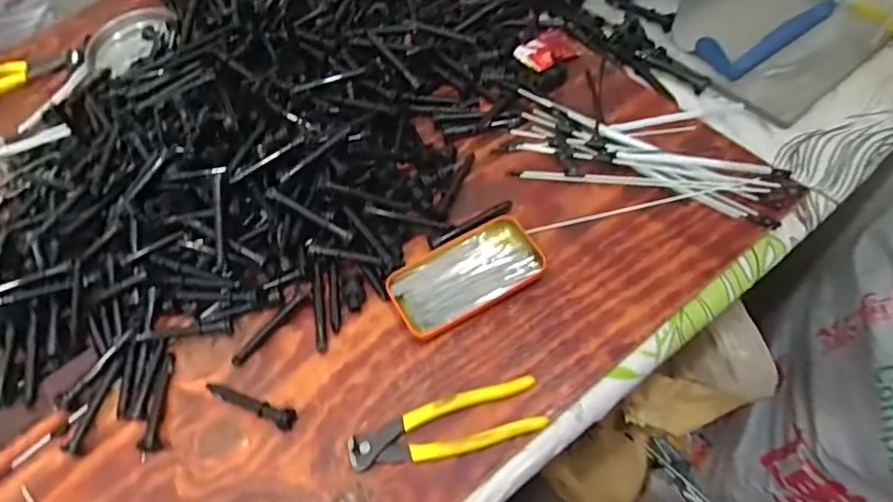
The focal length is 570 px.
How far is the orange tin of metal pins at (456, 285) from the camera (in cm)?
55.2
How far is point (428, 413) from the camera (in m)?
0.476
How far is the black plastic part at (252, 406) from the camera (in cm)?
52.3
